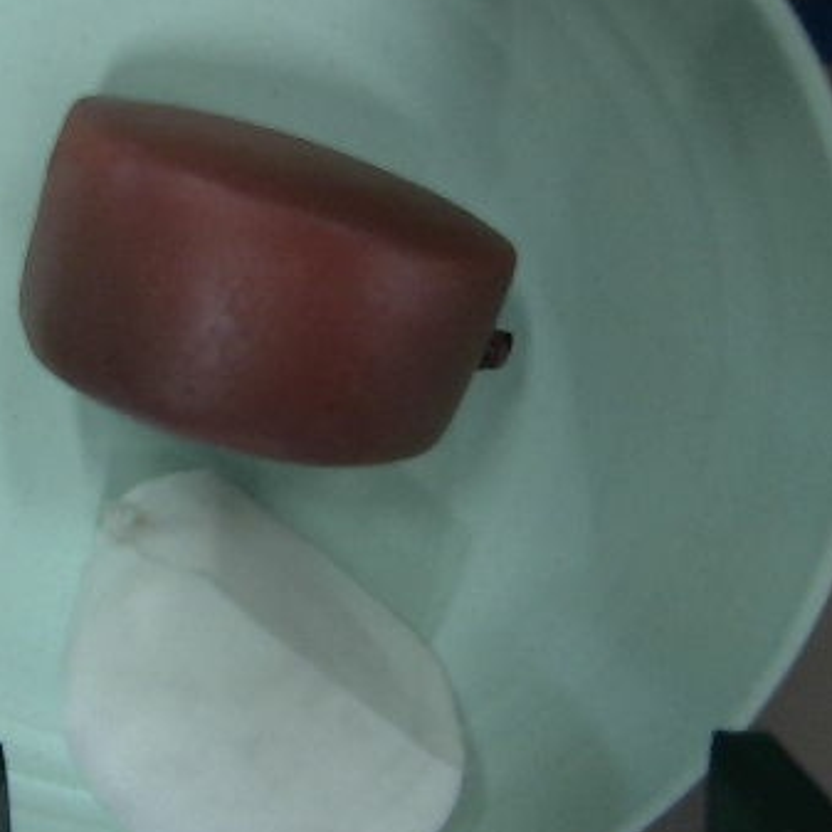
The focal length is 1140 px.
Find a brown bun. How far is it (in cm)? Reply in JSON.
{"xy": [255, 282], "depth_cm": 12.9}
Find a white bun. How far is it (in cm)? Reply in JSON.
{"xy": [260, 729], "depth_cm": 16.5}
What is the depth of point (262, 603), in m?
0.166
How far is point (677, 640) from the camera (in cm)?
17.3
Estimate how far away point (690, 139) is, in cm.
15.1
